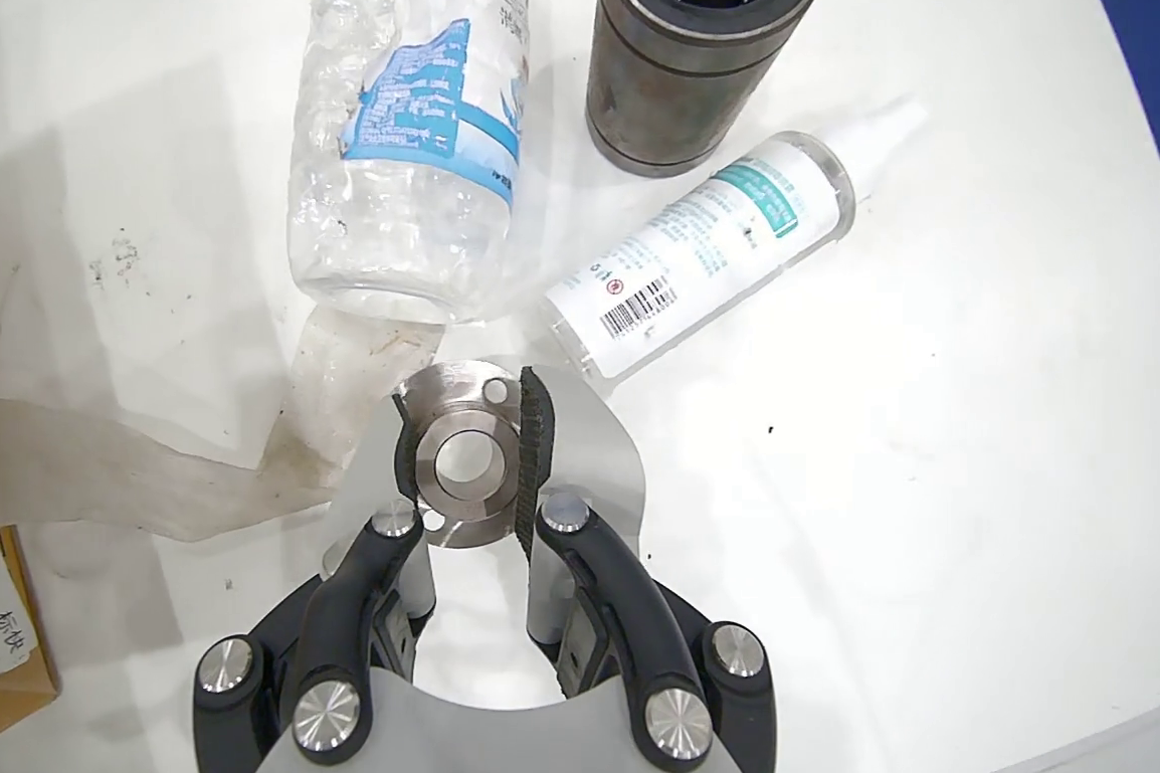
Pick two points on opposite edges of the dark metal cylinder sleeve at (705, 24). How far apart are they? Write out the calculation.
Physical size ≈ 4.7 cm
Edge pixels: (596, 13), (791, 34)
Size in the image = √((791 − 596)² + (34 − 13)²) = 196 px
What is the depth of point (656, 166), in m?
0.165
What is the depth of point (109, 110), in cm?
19.5
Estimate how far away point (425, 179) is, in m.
0.124
